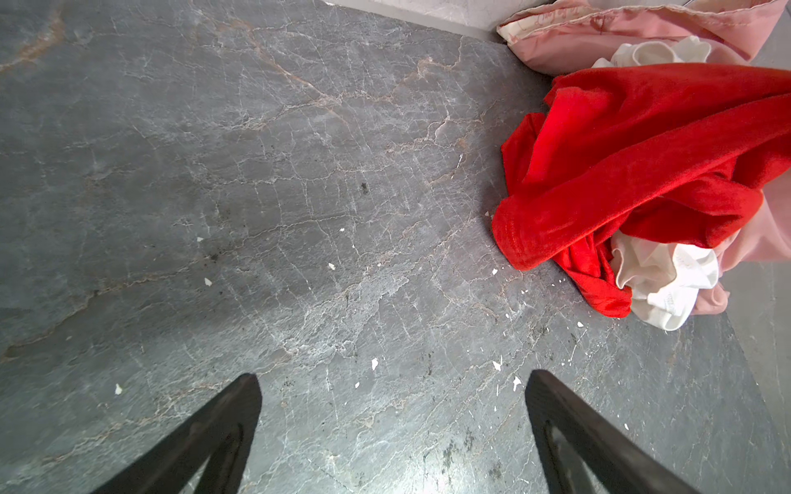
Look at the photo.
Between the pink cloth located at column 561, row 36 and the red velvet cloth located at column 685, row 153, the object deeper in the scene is the pink cloth.
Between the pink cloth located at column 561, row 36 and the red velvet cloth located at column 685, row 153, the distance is 25 centimetres.
